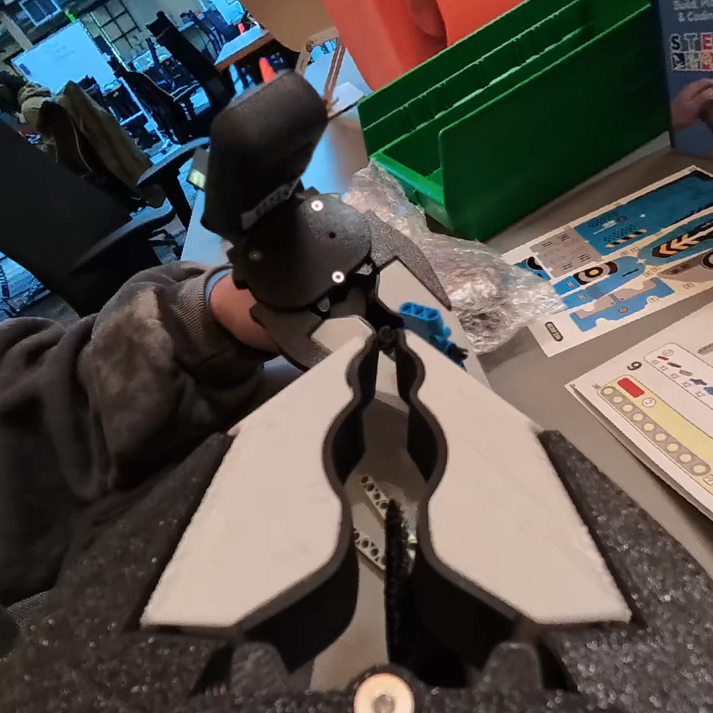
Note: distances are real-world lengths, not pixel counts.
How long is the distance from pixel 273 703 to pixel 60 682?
26 millimetres

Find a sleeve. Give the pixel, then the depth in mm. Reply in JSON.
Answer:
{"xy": [21, 403], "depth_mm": 369}

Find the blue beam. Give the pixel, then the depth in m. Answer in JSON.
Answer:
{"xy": [419, 315], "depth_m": 0.218}

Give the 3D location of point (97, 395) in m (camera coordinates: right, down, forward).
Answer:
(-0.175, 0.029, 0.357)

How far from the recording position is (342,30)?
2.665ft

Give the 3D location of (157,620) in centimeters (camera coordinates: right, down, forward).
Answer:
(-2.5, 3.4, 6.4)

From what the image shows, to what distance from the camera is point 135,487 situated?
36.7cm

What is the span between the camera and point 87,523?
0.345 meters

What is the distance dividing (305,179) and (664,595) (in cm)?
79.6

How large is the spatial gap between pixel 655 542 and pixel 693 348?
229 millimetres

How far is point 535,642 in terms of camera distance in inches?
2.29

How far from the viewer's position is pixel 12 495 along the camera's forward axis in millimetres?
385

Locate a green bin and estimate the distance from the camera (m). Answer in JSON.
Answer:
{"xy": [536, 126], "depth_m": 0.380}

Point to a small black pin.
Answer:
(385, 335)

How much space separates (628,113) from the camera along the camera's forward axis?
0.400 metres

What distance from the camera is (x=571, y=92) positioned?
374 mm

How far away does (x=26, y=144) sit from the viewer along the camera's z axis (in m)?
1.364
